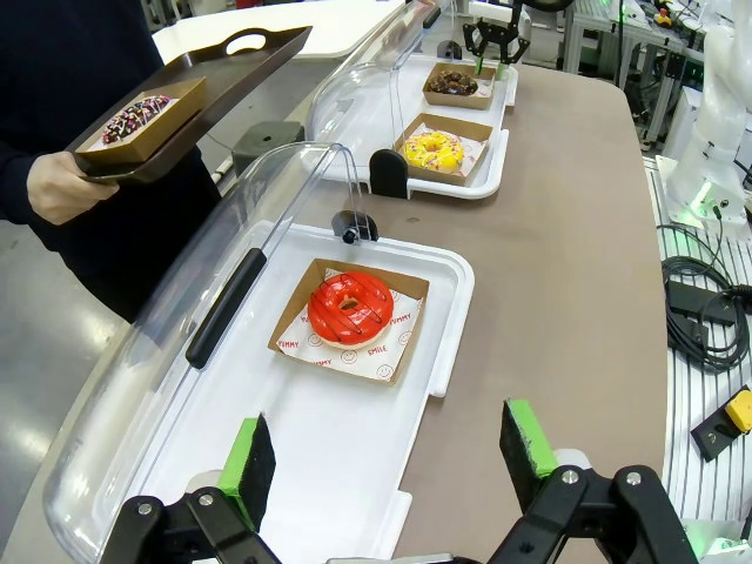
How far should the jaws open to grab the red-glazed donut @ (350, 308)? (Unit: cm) 9 centimeters
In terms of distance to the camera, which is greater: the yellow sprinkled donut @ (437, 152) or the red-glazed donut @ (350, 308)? the yellow sprinkled donut
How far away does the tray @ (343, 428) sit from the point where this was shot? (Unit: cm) 40 centimeters
